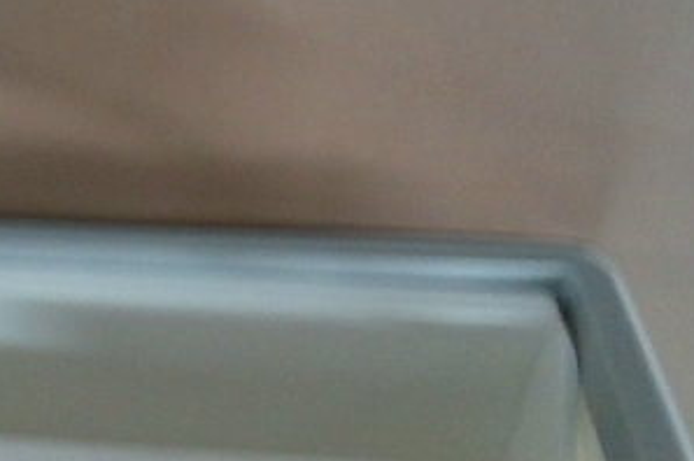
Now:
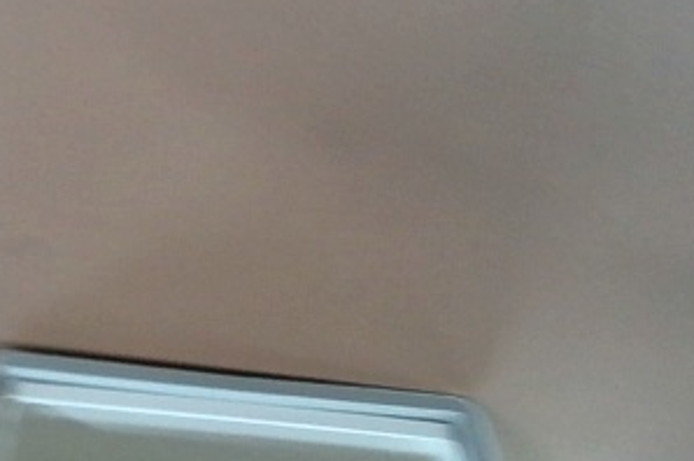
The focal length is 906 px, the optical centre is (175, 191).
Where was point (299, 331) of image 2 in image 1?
[244, 121]
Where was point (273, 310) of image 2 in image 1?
[182, 76]
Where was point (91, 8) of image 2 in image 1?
out of view
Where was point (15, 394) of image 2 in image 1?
out of view
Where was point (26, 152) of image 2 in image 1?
out of view
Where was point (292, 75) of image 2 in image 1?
out of view
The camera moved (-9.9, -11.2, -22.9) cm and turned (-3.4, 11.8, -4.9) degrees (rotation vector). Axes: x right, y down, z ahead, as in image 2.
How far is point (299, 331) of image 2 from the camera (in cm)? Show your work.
In image 1: (244, 121)
Lens distortion: small
Without the rotation = (244, 121) rotated by (3.4, -11.8, 4.9) degrees = (65, 64)
Shift in y = 64 - 331 = -267 px
Pixels from centre = 64 - 191 = -127 px
Depth = (focal length * move down - pixels from centre * move ahead) / shift = (906 * (-11.2) - (-127) * (-22.9)) / (-267) = (-10147.2 - 2908.3) / (-267) = -13055.5 / (-267) = 48.9 cm
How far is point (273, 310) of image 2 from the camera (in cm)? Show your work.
In image 1: (182, 76)
Lens distortion: small
Without the rotation = (182, 76) rotated by (3.4, -11.8, 4.9) degrees = (5, 11)
Shift in y = 11 - 310 = -299 px
Pixels from centre = 11 - 191 = -180 px
Depth = (focal length * move down - pixels from centre * move ahead) / shift = (906 * (-11.2) - (-180) * (-22.9)) / (-299) = (-10147.2 - 4122) / (-299) = -14269.2 / (-299) = 47.7 cm
